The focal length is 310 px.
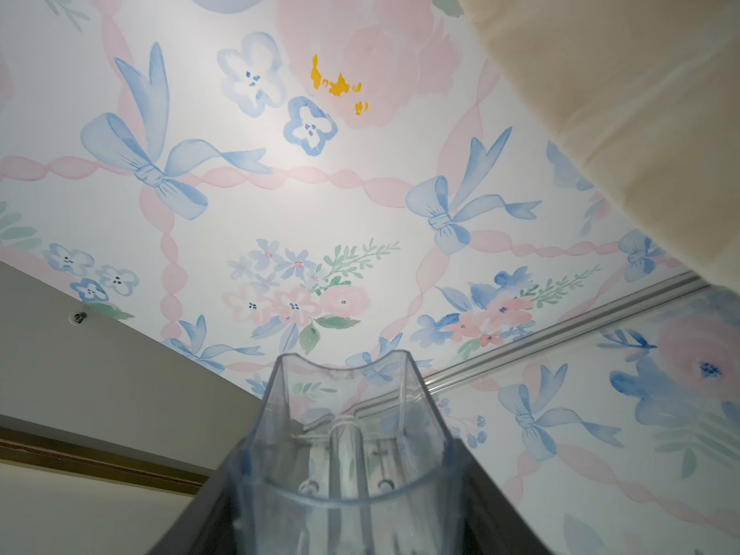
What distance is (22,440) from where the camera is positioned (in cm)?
99.7

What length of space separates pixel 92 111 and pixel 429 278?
494 mm

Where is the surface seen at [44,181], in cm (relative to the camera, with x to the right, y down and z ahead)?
(-40.3, -11.1, 36.7)

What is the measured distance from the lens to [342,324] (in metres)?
0.60

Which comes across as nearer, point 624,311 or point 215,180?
point 215,180

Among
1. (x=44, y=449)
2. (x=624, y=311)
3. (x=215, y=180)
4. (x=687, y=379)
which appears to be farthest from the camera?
(x=44, y=449)

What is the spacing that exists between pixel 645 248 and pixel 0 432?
1802 millimetres

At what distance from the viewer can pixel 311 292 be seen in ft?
1.78

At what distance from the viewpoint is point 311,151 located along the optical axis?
1.271 feet

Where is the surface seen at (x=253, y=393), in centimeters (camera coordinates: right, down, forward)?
(-27.8, 25.6, 72.8)

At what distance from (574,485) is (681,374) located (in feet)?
0.86

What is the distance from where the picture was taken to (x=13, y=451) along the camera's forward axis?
3.181ft

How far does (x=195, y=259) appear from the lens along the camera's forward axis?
47.0cm

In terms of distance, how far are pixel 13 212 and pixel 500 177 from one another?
2.123 feet

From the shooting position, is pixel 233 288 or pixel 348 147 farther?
pixel 233 288

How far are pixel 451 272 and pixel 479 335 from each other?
199 millimetres

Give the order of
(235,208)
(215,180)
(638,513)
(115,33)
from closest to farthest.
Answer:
(115,33)
(215,180)
(235,208)
(638,513)

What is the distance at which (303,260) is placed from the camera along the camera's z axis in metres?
0.50

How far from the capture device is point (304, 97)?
347 millimetres

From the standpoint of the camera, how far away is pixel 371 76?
0.34 metres

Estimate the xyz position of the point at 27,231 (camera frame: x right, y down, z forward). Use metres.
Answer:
(-0.467, -0.059, 0.403)

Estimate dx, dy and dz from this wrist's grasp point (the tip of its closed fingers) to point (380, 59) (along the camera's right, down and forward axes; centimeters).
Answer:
(1.4, -26.7, 23.6)

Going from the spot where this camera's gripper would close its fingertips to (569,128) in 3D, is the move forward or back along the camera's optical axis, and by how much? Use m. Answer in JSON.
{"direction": "forward", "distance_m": 0.061}

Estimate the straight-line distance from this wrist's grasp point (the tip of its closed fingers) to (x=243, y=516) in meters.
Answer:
0.03

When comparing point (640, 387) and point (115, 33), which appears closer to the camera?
point (115, 33)

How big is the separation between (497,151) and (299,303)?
381 millimetres

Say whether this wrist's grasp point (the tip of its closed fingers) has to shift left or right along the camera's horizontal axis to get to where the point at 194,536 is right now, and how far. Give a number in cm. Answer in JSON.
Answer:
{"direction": "left", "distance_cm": 3.1}
